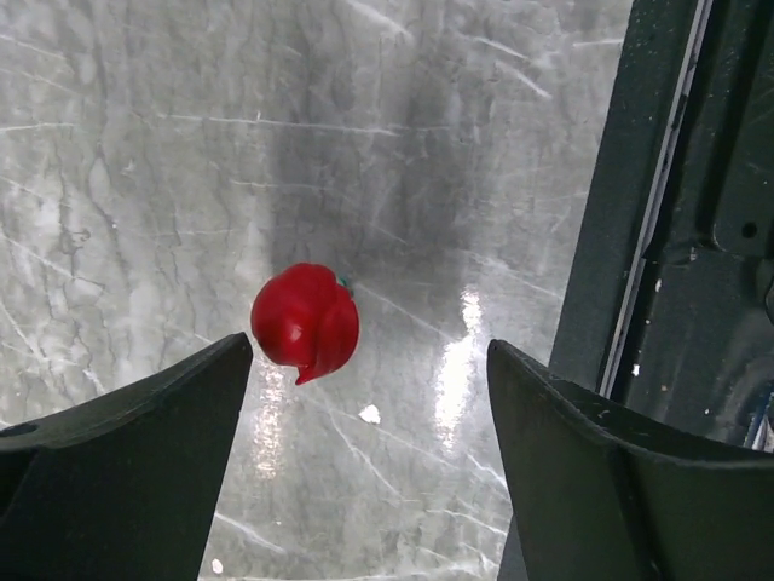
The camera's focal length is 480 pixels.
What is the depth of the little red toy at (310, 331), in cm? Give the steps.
True size ~ 3.5 cm
Edge pixels: (282, 273), (331, 372)
Size in pixels = sqrt((331 - 282)**2 + (372 - 273)**2) = 110 px
Distance from the camera = focal length * true size / size in pixels = 480 * 3.5 / 110 = 15.3 cm
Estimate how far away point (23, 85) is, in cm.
17.2
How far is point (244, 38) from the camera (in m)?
0.170
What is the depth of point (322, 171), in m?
0.182
